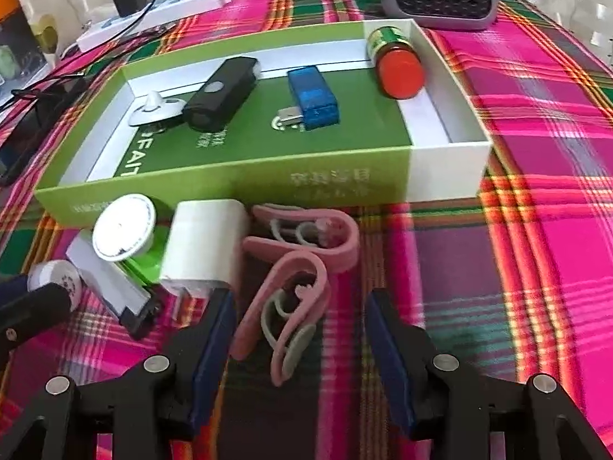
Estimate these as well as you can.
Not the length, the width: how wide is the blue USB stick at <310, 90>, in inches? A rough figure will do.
I'd estimate 1 in.
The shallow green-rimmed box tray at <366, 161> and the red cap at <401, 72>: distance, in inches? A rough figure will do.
I'd say 4 in.
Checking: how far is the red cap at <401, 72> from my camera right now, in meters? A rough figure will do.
Depth: 0.19 m.
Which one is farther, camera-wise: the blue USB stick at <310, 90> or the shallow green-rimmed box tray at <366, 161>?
That would be the blue USB stick.
